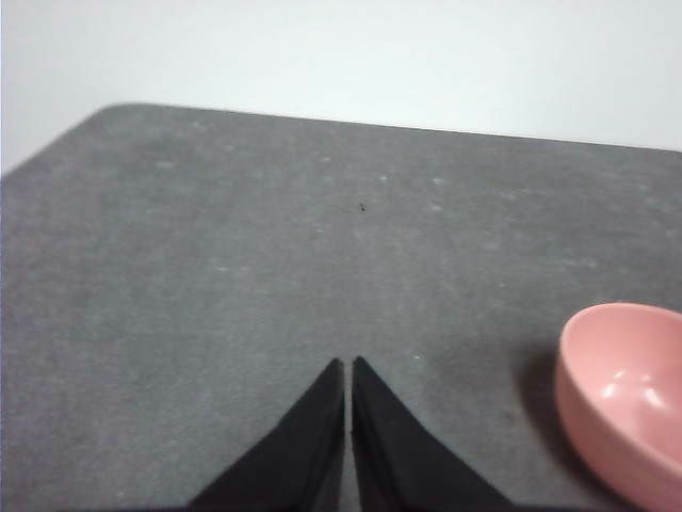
> Could you tell me how far to the left or right the bowl at 623,400 is from the fingers?
(A) right: 16.1 cm
(B) left: 16.1 cm
A
> how far is the bowl at 623,400 in front of gripper along the direction its pointing
(A) 6.2 cm
(B) 13.4 cm
B
> In the camera's picture, would you move the gripper up or down to point at the bowl at 623,400?
(A) down
(B) up
A
